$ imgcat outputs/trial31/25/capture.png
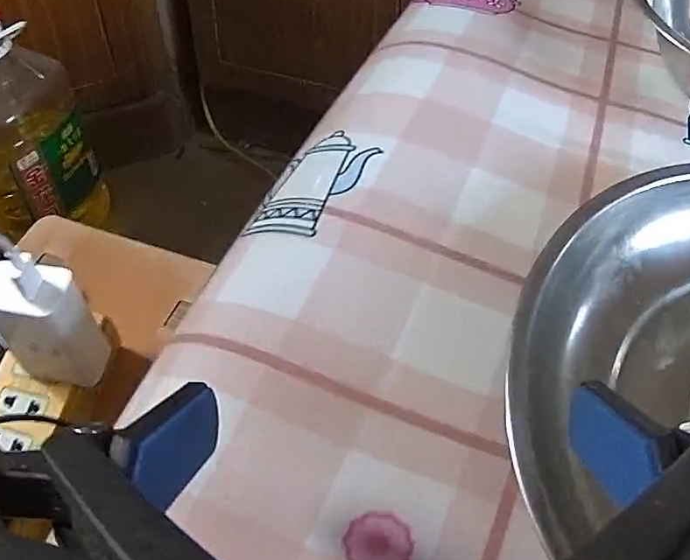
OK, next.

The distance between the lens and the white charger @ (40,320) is 28.3 centimeters.
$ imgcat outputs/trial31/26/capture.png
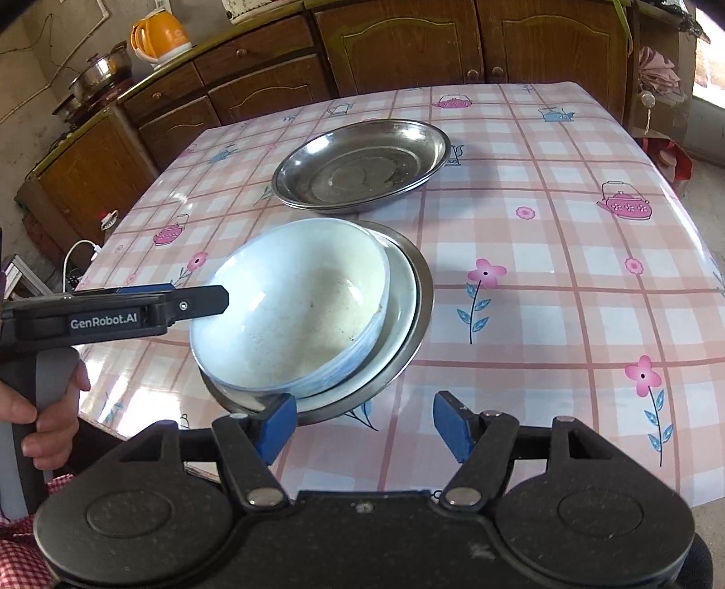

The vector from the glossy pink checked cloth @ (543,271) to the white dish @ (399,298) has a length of 14.1 centimeters.
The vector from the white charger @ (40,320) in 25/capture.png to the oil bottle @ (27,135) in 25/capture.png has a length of 53.3 centimeters.
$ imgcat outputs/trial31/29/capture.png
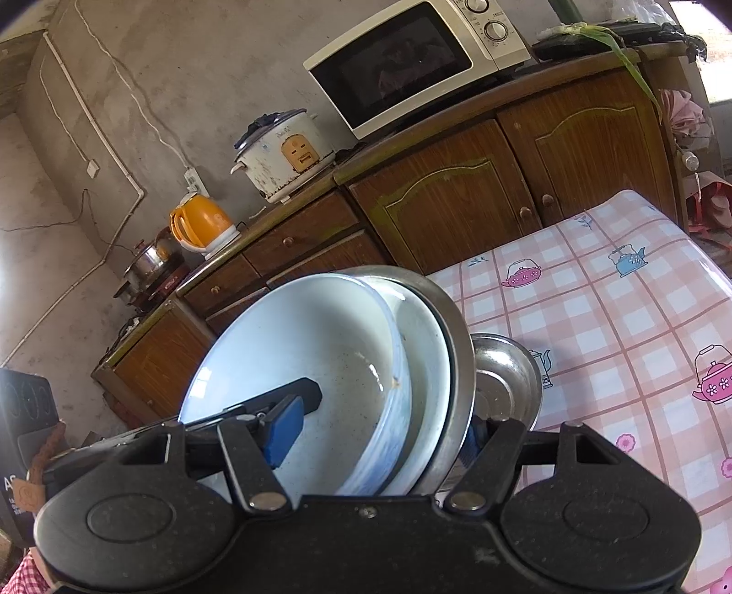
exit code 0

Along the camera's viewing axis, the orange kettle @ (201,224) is 105.9 centimeters out.
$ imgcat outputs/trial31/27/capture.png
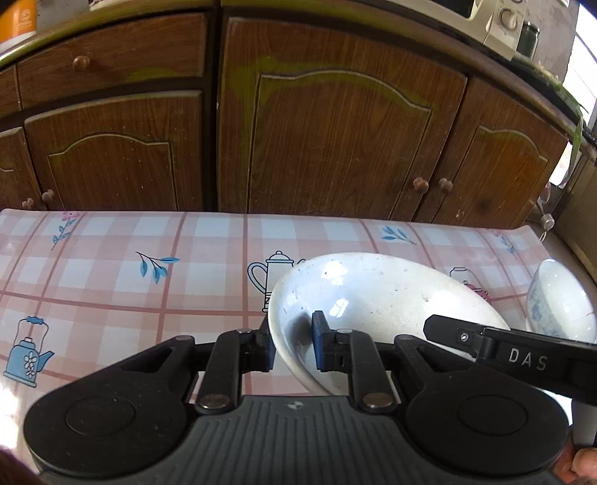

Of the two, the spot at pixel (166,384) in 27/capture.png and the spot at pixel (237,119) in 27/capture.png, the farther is the spot at pixel (237,119) in 27/capture.png.
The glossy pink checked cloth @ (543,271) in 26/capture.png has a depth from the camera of 24.6 centimeters.
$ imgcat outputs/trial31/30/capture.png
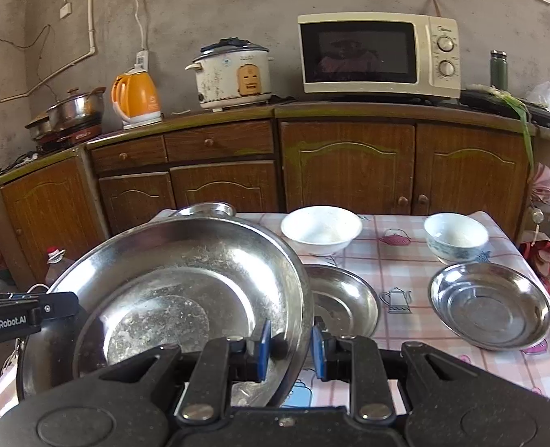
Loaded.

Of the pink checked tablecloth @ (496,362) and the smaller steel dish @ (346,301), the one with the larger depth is the smaller steel dish.
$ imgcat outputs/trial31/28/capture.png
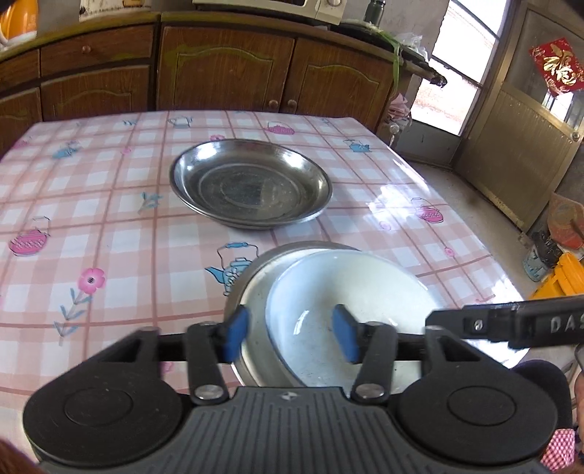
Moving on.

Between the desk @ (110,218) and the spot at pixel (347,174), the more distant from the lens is the spot at pixel (347,174).
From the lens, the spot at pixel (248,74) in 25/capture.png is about 87.6 centimeters away.
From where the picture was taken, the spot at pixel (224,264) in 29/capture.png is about 98.4 centimeters away.
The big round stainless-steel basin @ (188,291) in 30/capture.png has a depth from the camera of 19.2 centimeters.
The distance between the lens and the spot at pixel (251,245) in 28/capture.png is 29.1 centimeters.
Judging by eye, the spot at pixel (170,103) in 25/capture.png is 93.2 centimeters from the camera.
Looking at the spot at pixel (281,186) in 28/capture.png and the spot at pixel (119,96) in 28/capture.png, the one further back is the spot at pixel (119,96) in 28/capture.png.
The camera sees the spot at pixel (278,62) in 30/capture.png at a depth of 118.0 centimeters.
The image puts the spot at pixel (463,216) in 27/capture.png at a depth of 52.3 centimeters.
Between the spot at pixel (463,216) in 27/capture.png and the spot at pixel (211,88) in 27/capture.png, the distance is 54.0 centimeters.
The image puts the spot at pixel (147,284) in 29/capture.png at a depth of 121.1 centimeters.
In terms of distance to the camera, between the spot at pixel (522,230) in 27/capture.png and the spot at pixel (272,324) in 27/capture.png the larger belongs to the spot at pixel (522,230) in 27/capture.png.
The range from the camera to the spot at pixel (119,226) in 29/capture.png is 161.6 centimeters.
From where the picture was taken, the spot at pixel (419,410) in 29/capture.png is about 11.1 centimeters away.
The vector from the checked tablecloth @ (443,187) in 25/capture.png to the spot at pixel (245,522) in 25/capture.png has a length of 15.3 centimeters.
